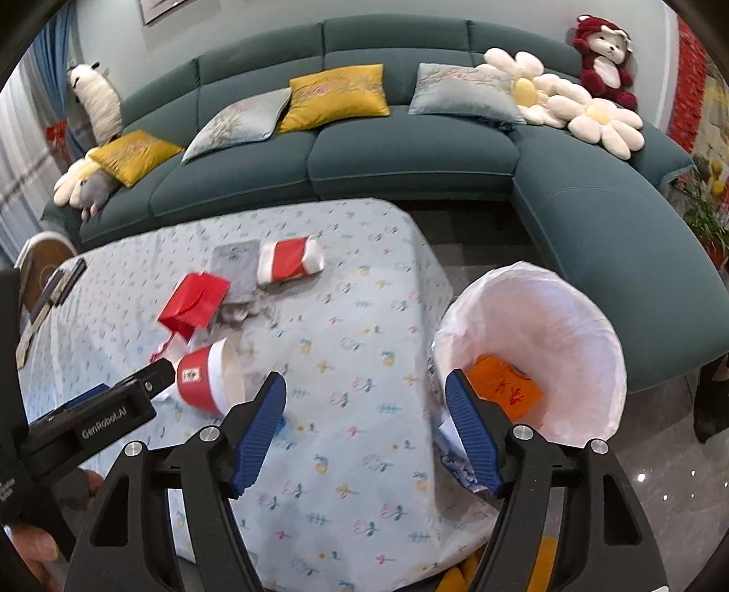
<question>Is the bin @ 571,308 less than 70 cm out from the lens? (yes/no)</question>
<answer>Yes</answer>
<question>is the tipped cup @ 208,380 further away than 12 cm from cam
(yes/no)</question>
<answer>Yes</answer>
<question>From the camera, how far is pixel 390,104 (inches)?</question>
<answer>Its depth is about 42.4 in.</answer>
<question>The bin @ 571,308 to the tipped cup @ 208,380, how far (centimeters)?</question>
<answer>roughly 45.5 cm</answer>
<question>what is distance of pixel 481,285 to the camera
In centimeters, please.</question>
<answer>The camera is 31.6 cm from pixel 481,285.</answer>
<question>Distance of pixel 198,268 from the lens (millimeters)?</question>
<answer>Maybe 444 mm.</answer>
